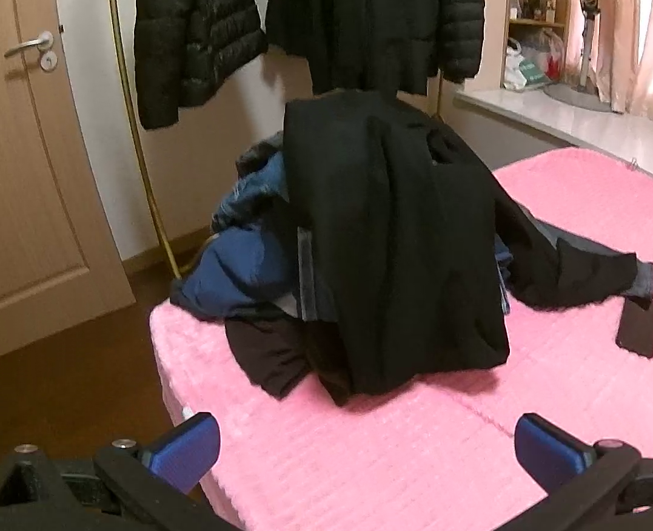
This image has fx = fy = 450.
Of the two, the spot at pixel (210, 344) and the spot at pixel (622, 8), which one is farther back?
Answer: The spot at pixel (622, 8).
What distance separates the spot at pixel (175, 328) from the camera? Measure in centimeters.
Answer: About 79.4 centimeters.
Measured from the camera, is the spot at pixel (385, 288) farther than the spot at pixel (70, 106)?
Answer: No.
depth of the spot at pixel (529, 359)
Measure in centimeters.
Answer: About 70.6 centimeters.
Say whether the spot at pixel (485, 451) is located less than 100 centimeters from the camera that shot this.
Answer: Yes.
